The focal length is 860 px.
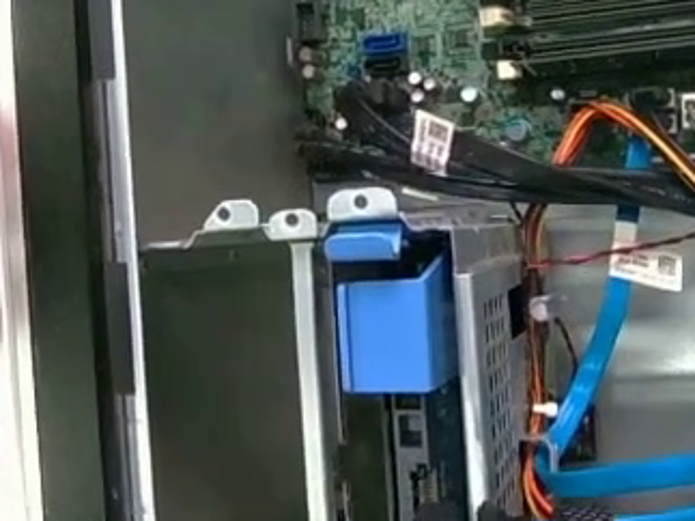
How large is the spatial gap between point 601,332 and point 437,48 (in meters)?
0.14

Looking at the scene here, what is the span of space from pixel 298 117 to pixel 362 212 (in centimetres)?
15.9

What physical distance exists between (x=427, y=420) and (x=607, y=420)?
161 mm

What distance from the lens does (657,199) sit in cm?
25.9

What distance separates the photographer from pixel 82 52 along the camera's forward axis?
0.692 ft

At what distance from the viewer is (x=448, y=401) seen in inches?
8.20

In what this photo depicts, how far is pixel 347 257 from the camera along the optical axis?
199 mm

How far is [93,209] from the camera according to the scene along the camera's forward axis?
0.698ft

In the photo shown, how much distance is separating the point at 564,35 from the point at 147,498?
0.21 meters

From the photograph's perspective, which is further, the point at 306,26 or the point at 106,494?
the point at 306,26

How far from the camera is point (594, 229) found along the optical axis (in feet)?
1.09

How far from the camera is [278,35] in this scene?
33.7 cm

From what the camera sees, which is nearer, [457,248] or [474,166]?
[457,248]

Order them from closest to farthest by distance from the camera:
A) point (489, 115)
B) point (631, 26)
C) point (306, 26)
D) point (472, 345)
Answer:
1. point (472, 345)
2. point (631, 26)
3. point (489, 115)
4. point (306, 26)

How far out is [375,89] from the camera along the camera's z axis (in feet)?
1.02

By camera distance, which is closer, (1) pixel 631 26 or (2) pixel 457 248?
(2) pixel 457 248

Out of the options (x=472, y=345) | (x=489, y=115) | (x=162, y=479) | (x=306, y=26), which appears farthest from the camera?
(x=306, y=26)

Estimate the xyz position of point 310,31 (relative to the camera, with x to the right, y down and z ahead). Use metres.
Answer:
(-0.014, -0.094, 0.350)

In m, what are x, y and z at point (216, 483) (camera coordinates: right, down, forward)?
(-0.040, 0.069, 0.279)

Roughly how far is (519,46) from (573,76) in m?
0.02

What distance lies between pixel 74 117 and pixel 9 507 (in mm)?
306

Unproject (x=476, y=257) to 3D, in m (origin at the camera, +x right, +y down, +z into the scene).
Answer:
(0.035, -0.001, 0.226)

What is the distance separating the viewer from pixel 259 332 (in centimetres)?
32.1
